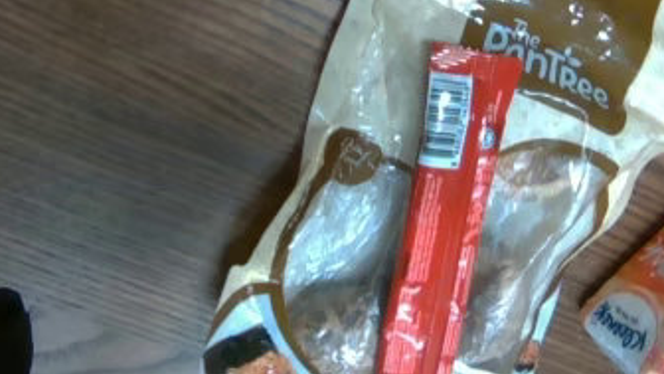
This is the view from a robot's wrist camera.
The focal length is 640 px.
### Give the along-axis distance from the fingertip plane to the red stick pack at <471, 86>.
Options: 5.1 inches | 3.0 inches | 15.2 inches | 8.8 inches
5.1 inches

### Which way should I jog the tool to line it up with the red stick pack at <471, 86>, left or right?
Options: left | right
right

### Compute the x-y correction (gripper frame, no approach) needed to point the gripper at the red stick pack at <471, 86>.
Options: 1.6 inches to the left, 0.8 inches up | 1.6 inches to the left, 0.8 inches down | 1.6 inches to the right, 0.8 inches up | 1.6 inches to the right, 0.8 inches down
1.6 inches to the right, 0.8 inches down

